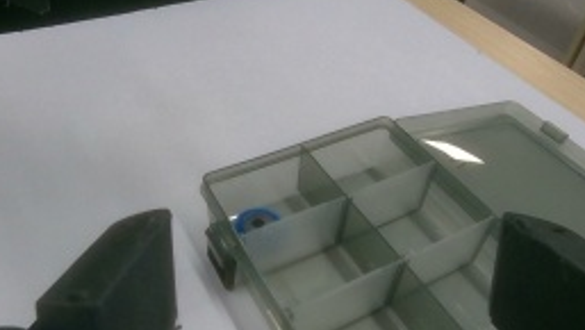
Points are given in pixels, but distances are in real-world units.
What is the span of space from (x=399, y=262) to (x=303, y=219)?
5.5 centimetres

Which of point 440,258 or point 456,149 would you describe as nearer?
point 440,258

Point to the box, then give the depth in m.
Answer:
[376, 299], 0.253 m

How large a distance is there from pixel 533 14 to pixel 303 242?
7.117 ft

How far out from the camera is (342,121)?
0.39 meters

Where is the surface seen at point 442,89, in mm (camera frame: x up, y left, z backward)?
(63, -128, -429)

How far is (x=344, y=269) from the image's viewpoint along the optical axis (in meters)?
0.28

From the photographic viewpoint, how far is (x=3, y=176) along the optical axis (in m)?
0.32

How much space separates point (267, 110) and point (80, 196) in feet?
0.50

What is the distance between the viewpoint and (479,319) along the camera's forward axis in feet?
0.87

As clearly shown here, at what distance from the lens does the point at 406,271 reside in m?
0.24

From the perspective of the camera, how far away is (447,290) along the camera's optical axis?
0.28 m

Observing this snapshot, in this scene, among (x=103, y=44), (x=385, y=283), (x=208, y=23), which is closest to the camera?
(x=385, y=283)

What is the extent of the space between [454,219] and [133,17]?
35.9cm

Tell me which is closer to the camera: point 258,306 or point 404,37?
point 258,306

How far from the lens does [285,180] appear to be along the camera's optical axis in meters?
0.31

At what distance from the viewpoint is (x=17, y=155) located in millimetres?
336

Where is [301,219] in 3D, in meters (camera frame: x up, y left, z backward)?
(-0.029, -0.005, -0.260)
